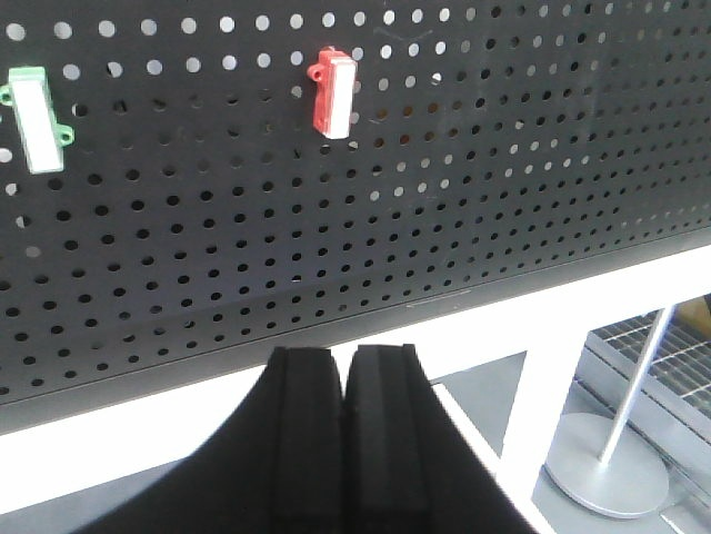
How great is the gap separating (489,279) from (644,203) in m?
0.145

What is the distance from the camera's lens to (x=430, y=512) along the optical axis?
2.67 inches

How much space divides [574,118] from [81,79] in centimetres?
28.6

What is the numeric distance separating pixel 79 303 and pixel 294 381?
8.70 inches

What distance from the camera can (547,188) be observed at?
376 millimetres

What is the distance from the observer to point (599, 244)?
0.433m

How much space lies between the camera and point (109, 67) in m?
0.230

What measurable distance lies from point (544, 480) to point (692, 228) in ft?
3.106

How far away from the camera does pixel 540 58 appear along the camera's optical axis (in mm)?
319

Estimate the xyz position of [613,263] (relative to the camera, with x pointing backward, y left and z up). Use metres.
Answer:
(-0.453, -0.222, -0.016)

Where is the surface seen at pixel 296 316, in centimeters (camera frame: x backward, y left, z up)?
(-33.9, 2.9, -4.5)

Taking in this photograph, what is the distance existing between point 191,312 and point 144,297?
0.090 feet

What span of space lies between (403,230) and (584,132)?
14.1cm

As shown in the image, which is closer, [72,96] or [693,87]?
[72,96]

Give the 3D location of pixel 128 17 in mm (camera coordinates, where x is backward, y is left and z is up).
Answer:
(-223, 87, 91)

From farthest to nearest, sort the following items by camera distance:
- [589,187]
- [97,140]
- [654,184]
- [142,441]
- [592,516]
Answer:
1. [592,516]
2. [654,184]
3. [589,187]
4. [142,441]
5. [97,140]

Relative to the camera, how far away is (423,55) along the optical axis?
11.26 inches

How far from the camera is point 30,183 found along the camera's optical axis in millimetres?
238

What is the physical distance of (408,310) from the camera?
1.247 feet

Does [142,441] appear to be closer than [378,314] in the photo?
Yes

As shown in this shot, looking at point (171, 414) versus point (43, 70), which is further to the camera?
point (171, 414)

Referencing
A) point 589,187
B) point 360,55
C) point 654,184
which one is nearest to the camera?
point 360,55

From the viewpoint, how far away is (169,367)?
31.9 cm
